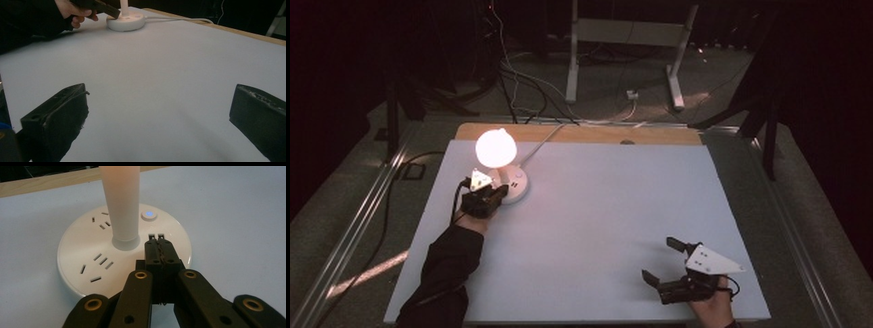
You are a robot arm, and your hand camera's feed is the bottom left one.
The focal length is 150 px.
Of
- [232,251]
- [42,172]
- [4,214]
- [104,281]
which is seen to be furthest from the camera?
[42,172]

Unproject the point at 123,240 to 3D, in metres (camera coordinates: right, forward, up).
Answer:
(-0.016, 0.115, 0.005)

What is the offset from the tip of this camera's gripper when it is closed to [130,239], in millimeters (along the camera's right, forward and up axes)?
(-19, 2, 13)

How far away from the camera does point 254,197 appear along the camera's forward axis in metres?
0.230

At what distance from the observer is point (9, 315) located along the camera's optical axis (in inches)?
4.55

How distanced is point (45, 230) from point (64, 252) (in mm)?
79

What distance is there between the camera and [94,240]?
0.415ft

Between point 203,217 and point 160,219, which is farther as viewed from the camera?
point 203,217

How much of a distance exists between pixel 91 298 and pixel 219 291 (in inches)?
4.63

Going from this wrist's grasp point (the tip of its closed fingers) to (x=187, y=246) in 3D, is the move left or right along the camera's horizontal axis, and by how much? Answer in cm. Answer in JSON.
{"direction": "right", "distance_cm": 2.9}

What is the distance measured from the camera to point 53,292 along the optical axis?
0.128 meters

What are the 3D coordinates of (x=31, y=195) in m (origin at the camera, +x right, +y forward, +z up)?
(-0.164, 0.214, 0.076)

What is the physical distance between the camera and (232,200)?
0.225 metres

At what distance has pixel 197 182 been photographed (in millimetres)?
254

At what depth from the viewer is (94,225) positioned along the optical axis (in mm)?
138

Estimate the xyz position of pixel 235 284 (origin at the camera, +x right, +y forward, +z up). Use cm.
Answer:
(8.7, 13.7, -3.5)

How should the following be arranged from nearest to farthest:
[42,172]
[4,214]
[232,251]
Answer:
[232,251] < [4,214] < [42,172]

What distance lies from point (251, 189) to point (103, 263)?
0.903 feet

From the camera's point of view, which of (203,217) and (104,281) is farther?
(203,217)

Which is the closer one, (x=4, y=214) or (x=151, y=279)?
(x=151, y=279)

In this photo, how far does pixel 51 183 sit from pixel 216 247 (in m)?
0.296

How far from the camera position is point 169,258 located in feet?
0.263

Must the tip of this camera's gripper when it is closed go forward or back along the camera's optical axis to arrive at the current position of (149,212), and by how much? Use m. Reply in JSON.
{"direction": "forward", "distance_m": 0.035}

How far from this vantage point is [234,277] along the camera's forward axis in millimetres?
142

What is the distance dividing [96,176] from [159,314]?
27.3cm

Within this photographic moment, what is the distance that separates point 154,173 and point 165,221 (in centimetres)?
16.6

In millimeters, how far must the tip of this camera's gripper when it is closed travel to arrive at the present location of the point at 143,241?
20
